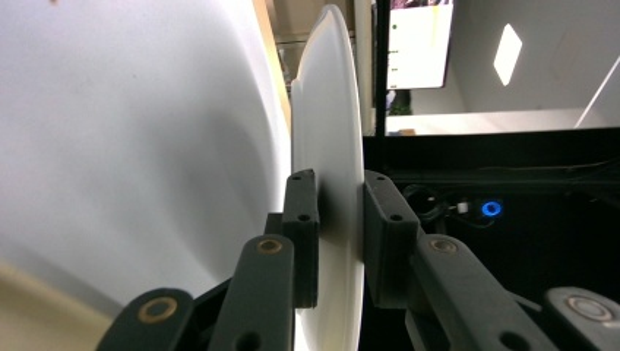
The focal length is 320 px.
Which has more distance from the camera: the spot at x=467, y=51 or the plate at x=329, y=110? the spot at x=467, y=51
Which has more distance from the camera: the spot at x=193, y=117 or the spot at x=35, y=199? the spot at x=193, y=117
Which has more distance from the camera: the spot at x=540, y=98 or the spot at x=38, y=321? the spot at x=540, y=98
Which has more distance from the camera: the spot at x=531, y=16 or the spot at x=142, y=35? the spot at x=531, y=16
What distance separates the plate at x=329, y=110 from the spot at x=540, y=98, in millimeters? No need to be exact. 3082 millimetres
